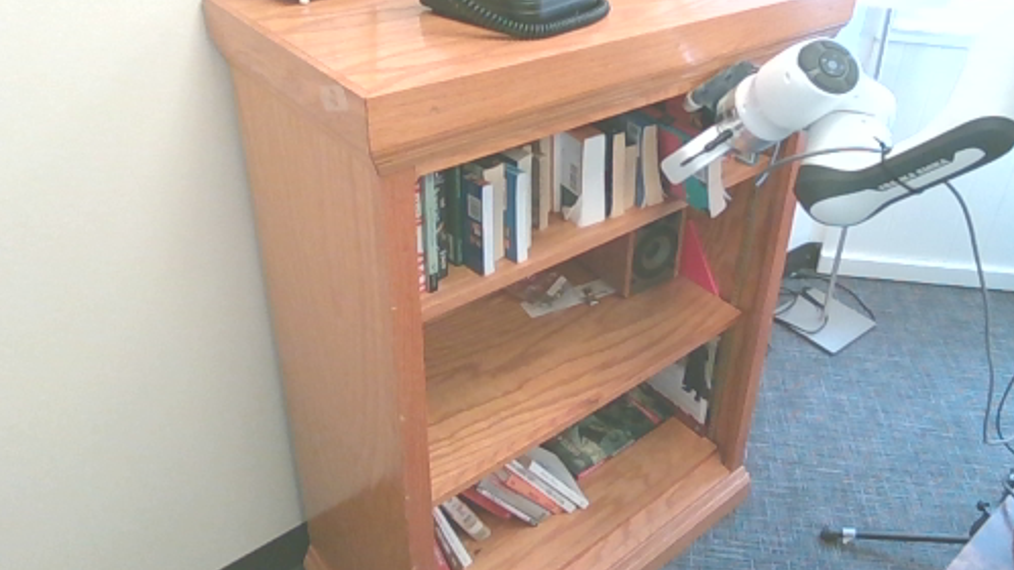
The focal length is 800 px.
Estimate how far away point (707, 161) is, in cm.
100.0
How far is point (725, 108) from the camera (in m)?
0.999
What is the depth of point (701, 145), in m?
1.001
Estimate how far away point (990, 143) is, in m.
0.746
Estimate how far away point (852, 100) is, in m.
0.884
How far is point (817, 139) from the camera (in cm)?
91.6
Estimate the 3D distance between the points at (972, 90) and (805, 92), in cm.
17.7
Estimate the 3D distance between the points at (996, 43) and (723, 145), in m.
0.351
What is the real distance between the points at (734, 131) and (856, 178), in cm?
18.9
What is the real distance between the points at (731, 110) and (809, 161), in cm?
12.7
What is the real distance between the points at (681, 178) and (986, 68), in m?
0.392
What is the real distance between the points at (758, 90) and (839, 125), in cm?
9.9
